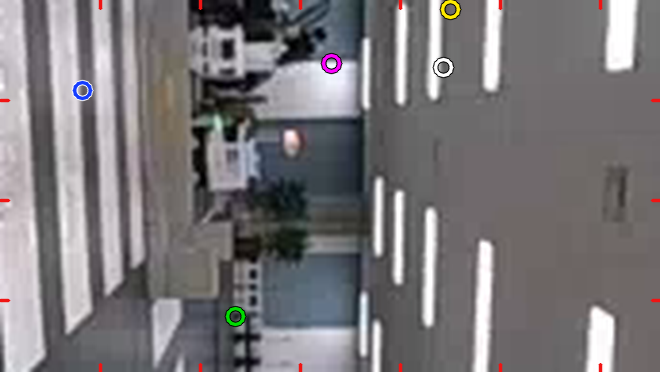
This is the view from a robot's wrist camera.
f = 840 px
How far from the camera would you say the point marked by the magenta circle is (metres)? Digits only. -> 11.83
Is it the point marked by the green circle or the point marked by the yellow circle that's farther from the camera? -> point marked by the green circle
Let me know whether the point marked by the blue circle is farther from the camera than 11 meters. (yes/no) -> no
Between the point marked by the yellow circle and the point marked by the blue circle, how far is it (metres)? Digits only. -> 4.30
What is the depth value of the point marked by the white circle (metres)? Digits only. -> 8.25
